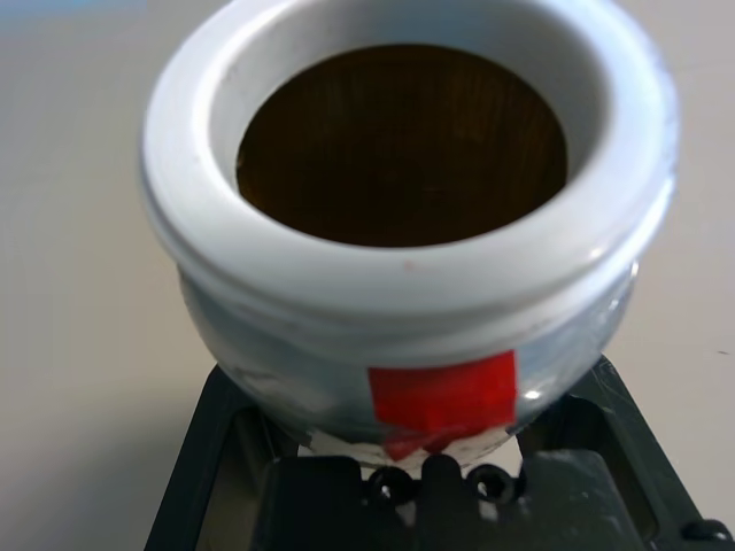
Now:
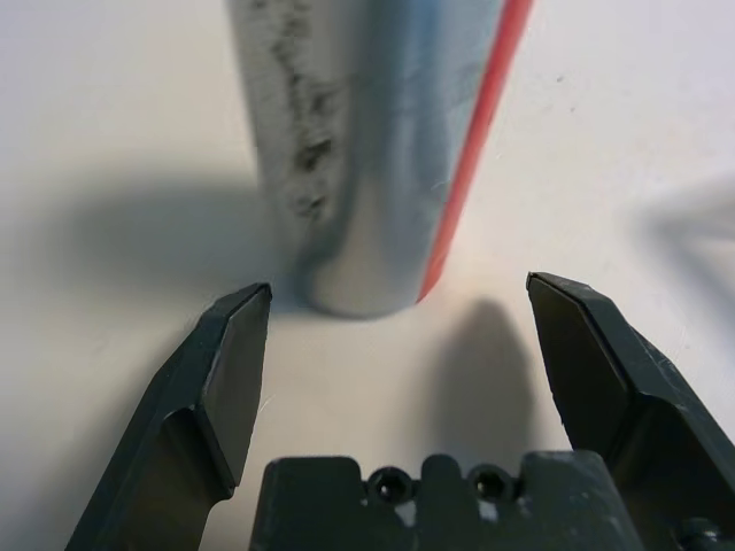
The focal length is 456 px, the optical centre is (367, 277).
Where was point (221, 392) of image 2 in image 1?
on the gripper
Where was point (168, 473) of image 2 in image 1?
on the gripper
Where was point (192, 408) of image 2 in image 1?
on the gripper
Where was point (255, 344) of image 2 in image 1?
out of view
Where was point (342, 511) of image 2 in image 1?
on the gripper
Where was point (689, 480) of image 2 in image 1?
on the gripper
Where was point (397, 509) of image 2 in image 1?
on the gripper
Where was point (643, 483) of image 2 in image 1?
on the gripper
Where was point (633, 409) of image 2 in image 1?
on the gripper
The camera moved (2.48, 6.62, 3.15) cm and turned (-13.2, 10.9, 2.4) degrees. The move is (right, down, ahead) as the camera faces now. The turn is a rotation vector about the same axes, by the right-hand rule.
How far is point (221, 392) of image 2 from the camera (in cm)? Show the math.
In image 1: it moves with the camera, so can't triangulate
Estimated depth ≈ 8.5 cm
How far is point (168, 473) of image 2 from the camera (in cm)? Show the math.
In image 1: it moves with the camera, so can't triangulate
Estimated depth ≈ 7.3 cm
